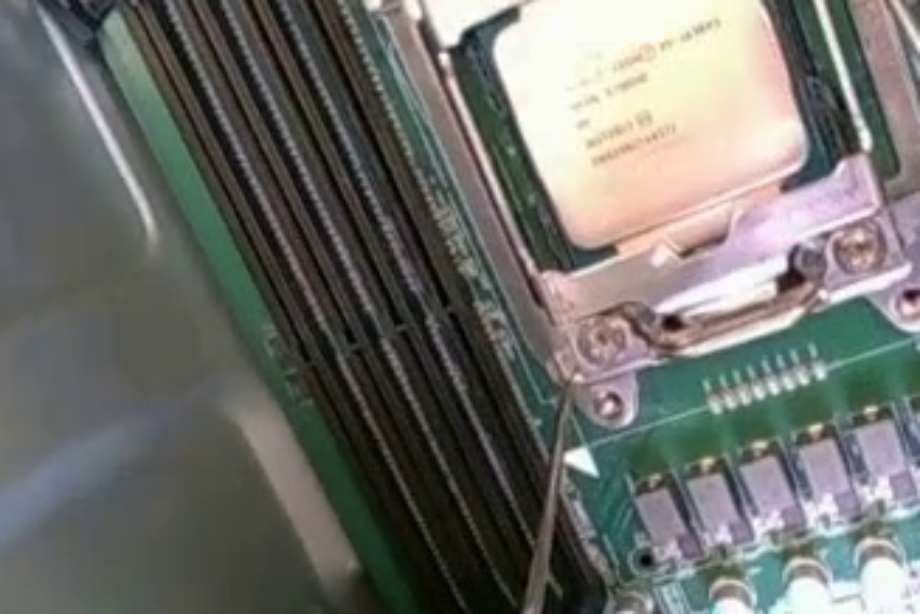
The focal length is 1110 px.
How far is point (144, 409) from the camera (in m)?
0.192
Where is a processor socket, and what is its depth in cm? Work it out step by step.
Location: (640, 46)
Opposite edges: (446, 153), (890, 15)
Size in pixels = sqrt((890 - 446)^2 + (153 - 15)^2) = 465 px
Real size ≈ 7.7 cm
Depth = focal length * real size / size in pixels = 1110 * 7.7 / 465 = 18.4 cm
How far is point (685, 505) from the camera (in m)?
0.211
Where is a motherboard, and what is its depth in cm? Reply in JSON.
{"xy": [907, 192], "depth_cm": 18.1}
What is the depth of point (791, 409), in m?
0.201
